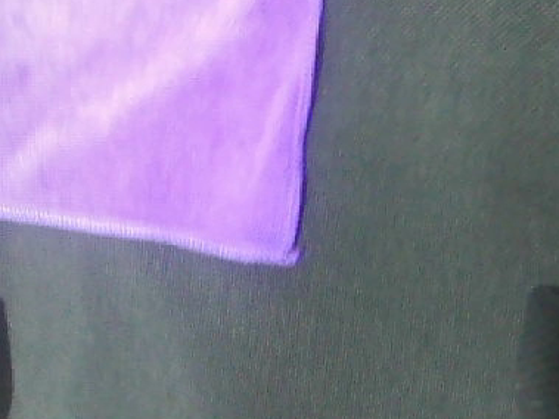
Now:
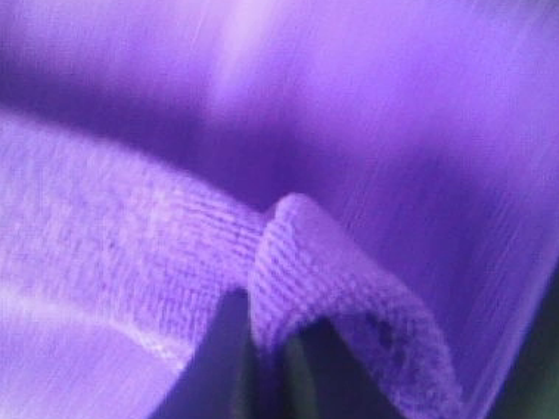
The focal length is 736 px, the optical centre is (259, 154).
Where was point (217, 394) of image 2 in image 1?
on the gripper
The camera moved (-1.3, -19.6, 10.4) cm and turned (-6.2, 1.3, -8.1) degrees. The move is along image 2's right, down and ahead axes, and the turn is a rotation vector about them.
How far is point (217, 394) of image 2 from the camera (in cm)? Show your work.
In image 1: it moves with the camera, so can't triangulate
Depth ≈ 8.5 cm
